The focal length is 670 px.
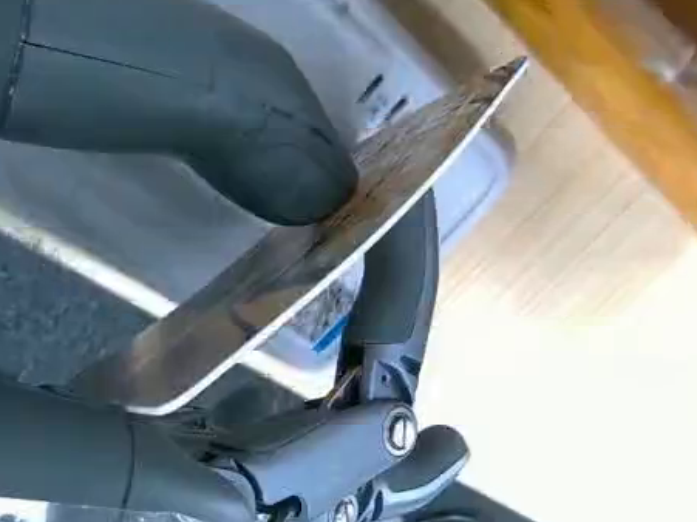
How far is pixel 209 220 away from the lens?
6.86 inches

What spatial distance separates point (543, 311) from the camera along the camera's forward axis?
0.245 m

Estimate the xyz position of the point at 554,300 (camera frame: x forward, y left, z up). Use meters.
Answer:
(0.244, -0.074, -0.014)

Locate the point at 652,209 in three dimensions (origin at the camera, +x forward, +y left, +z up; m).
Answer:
(0.233, -0.105, 0.018)

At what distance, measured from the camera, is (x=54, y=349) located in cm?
96.7

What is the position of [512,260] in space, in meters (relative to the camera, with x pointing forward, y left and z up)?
(0.231, -0.056, 0.000)

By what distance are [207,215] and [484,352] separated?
125 mm

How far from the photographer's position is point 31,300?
91.1 cm

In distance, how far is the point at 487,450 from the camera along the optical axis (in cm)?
27.6

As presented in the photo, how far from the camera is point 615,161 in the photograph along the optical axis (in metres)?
0.219

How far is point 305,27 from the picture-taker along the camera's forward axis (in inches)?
6.20

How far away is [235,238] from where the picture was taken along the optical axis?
0.579 feet

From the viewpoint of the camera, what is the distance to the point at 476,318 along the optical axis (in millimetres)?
240
